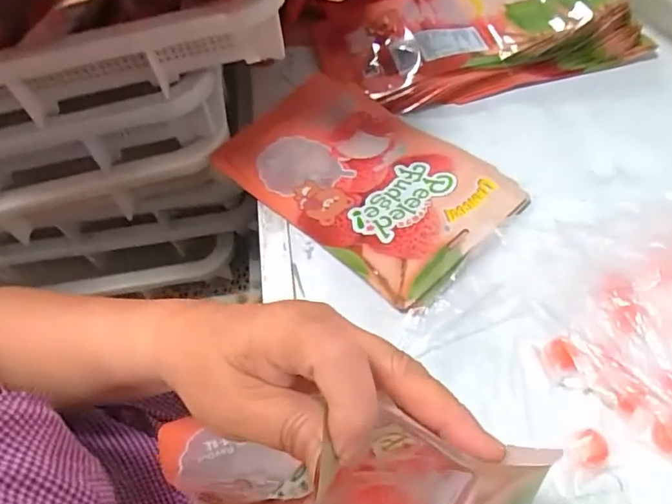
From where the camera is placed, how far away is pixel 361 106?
0.515 m

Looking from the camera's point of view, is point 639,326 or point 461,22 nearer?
point 639,326

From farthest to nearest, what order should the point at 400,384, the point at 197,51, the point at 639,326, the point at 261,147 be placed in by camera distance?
1. the point at 261,147
2. the point at 197,51
3. the point at 639,326
4. the point at 400,384

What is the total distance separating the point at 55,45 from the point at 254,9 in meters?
0.140

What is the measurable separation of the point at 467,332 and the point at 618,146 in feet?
0.772

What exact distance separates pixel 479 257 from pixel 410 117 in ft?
0.613

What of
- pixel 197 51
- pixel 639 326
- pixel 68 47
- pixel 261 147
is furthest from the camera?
pixel 261 147

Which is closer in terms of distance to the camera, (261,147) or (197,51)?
(197,51)

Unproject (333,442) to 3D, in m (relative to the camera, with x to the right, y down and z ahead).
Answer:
(0.000, 0.065, 0.177)

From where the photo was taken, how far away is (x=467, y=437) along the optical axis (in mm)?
187

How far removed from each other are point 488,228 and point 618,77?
25.6 cm

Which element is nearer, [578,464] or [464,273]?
[578,464]

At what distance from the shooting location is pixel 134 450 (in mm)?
346

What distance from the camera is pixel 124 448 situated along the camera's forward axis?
34.5cm

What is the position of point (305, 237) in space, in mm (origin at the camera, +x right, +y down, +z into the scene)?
(-25, -12, 438)

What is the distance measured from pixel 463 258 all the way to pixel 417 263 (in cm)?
3.6

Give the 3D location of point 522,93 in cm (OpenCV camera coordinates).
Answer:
(19.2, -16.3, 51.8)

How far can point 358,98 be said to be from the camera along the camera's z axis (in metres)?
0.520

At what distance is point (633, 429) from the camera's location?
0.318 meters

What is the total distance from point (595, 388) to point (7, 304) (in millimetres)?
374

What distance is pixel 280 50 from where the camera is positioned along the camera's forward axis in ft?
1.450

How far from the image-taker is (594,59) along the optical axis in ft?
1.727

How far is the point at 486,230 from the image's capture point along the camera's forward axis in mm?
401
